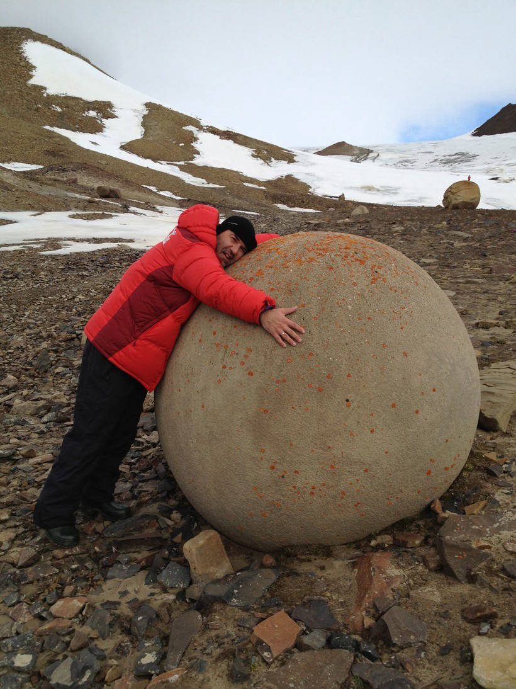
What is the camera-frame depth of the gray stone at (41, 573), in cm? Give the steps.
Edges: (19, 581), (57, 568)
Physical size across the line of sight ~ 23.5 cm
Size in pixels = sqrt((57 - 19)**2 + (581 - 568)**2) = 40 px
Focal length ~ 520 px
Depth = focal length * physical size / size in pixels = 520 * 23.5 / 40 = 305.5 cm
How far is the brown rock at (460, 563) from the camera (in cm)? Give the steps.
Edges: (437, 540), (486, 561)
Physical size across the line of sight ~ 27.3 cm
Size in pixels = sqrt((486 - 437)**2 + (561 - 540)**2) = 53 px
Depth = focal length * physical size / size in pixels = 520 * 27.3 / 53 = 267.8 cm
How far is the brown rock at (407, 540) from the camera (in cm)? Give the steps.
Edges: (393, 539), (423, 540)
Physical size across the line of sight ~ 17.0 cm
Size in pixels = sqrt((423 - 393)**2 + (540 - 539)**2) = 30 px
Depth = focal length * physical size / size in pixels = 520 * 17.0 / 30 = 294.7 cm
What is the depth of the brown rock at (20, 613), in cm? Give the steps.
Edges: (10, 617), (29, 606)
Physical size across the line of sight ~ 11.4 cm
Size in pixels = sqrt((29 - 10)**2 + (617 - 606)**2) = 22 px
Depth = focal length * physical size / size in pixels = 520 * 11.4 / 22 = 269.5 cm
